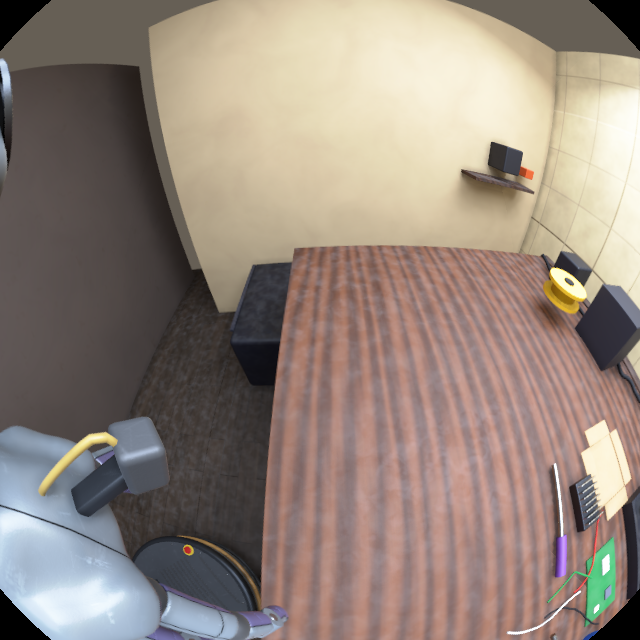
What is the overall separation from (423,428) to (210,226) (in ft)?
5.066

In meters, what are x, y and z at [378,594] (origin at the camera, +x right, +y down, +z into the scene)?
(0.100, 0.469, 0.236)

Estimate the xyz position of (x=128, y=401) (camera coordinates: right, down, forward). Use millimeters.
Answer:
(-1288, 548, 1289)

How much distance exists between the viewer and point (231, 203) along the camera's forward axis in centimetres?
131.4

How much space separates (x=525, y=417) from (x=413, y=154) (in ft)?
4.333

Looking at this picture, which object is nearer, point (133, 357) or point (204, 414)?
point (204, 414)

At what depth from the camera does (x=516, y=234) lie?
1.382 meters

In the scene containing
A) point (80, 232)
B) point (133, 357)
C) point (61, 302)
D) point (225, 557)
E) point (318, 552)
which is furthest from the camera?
point (133, 357)

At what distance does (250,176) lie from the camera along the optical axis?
120.5cm

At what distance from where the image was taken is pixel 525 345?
589 mm

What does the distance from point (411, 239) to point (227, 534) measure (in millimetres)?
1960

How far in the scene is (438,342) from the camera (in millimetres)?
629

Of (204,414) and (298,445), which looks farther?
(204,414)

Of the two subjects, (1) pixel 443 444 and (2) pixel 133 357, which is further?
(2) pixel 133 357

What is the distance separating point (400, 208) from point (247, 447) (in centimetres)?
159.6

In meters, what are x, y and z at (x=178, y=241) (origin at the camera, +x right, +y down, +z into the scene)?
(-1.313, -0.728, 2.006)

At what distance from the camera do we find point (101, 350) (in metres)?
1.101

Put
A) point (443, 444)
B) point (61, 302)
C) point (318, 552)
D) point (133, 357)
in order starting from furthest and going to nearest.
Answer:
1. point (133, 357)
2. point (61, 302)
3. point (443, 444)
4. point (318, 552)

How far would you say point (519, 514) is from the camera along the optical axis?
285mm

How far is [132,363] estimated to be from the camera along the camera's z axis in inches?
54.55

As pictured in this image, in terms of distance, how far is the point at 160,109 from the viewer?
2.750 ft

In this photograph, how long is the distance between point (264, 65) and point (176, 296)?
75.54 inches

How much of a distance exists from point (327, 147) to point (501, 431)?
1.388 metres
